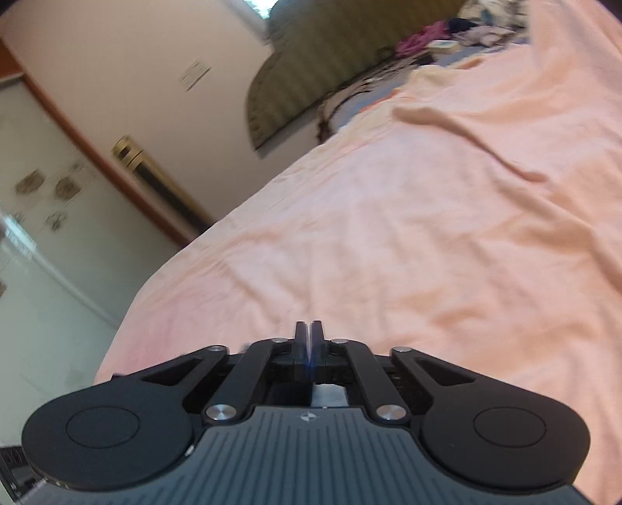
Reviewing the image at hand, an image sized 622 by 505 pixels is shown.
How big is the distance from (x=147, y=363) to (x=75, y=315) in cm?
74.9

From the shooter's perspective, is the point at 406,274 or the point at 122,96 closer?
the point at 406,274

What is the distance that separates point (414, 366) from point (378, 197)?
0.964 feet

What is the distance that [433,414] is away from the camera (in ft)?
0.176

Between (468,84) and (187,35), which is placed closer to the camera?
(468,84)

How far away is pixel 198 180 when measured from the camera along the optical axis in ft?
4.789

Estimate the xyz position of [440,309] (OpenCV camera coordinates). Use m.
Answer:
(0.095, 0.034, 0.194)

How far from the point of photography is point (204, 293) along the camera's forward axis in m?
0.517

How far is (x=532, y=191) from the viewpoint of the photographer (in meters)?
0.186

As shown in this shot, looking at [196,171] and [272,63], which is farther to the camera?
[196,171]

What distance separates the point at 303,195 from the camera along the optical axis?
0.502 m

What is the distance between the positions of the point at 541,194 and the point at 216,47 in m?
1.464

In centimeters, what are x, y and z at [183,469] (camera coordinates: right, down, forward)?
(-2.2, 3.6, 3.7)

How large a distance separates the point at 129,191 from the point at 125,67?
2.443 ft

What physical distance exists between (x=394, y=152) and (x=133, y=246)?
1.485 m

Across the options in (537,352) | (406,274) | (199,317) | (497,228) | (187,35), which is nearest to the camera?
(537,352)

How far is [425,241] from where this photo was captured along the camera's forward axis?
0.811 feet

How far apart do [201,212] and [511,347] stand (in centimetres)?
146.3

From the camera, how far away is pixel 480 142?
26.3cm

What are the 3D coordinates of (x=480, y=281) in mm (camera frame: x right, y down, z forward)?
(123, 14, 183)

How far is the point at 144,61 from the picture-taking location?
1041 mm

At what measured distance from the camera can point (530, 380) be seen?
0.383 feet

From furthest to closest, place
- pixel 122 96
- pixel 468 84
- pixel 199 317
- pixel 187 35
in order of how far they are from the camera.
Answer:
1. pixel 122 96
2. pixel 187 35
3. pixel 199 317
4. pixel 468 84
